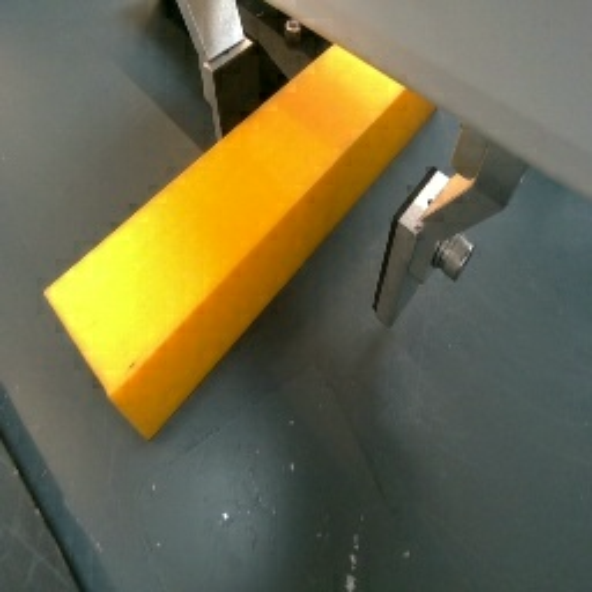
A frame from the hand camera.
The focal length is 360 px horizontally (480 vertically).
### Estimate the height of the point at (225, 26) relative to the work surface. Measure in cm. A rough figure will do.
6 centimetres.

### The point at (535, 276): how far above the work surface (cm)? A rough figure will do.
0 centimetres.

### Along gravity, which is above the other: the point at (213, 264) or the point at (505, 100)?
The point at (505, 100).

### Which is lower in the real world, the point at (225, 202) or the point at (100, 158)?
The point at (100, 158).

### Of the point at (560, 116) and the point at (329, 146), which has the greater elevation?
The point at (560, 116).

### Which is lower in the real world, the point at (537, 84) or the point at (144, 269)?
The point at (144, 269).

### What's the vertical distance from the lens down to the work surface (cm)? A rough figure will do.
13 centimetres.

